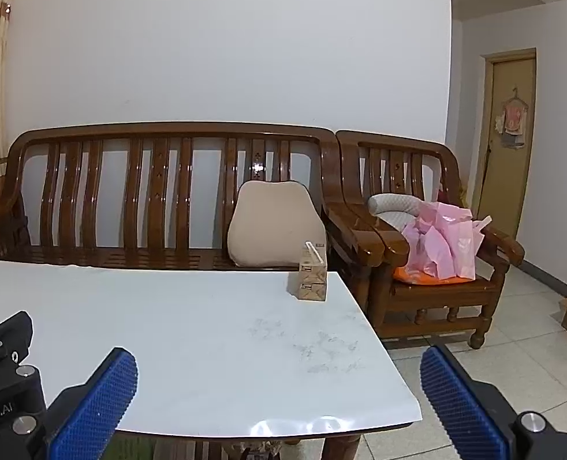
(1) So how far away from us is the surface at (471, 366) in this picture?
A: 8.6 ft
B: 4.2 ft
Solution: B
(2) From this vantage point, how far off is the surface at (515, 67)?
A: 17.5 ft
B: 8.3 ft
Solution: B
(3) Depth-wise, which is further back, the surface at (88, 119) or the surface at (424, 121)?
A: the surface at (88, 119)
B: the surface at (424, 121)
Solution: B
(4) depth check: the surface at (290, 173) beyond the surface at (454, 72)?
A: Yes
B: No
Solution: B
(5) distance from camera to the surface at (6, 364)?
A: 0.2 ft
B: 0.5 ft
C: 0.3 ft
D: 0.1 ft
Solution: C
